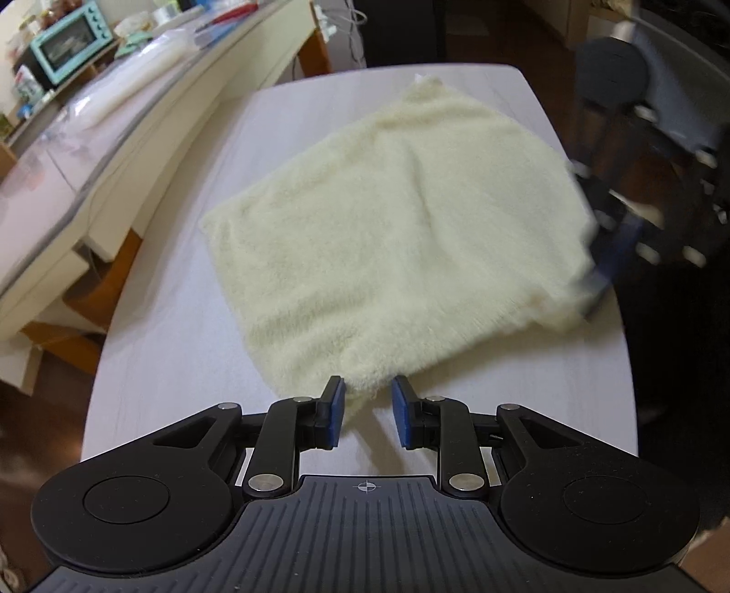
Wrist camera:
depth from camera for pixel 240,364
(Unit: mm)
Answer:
199
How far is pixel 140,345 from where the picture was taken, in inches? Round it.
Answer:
9
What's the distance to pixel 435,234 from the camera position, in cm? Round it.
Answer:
21
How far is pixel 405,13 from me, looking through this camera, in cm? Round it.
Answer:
75
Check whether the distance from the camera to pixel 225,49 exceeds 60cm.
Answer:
No
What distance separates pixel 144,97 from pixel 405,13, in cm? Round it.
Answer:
89
